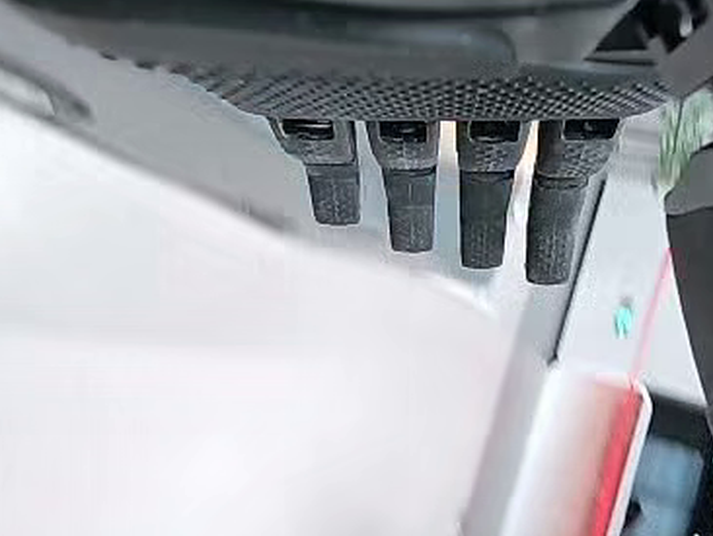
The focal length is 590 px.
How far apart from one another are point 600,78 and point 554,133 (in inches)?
1.65

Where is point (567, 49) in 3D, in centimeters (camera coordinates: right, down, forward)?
(2.2, -2.3, 6.1)

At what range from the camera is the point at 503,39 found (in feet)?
0.199

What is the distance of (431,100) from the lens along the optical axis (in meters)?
0.087

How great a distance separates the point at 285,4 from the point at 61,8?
0.068ft

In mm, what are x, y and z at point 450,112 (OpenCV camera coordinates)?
(15, -24, 90)

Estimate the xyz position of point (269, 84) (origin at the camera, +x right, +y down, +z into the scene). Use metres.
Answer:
(-0.013, -0.028, 0.094)

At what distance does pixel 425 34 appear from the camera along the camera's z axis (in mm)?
61

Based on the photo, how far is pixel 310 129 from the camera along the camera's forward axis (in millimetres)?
125

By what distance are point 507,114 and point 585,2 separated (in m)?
0.036

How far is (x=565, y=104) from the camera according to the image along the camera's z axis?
86mm

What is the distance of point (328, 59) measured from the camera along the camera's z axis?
68 millimetres

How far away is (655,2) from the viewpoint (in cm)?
5.9

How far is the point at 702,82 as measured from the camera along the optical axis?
0.062 meters

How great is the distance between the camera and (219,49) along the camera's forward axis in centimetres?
6.7

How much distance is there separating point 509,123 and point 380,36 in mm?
48
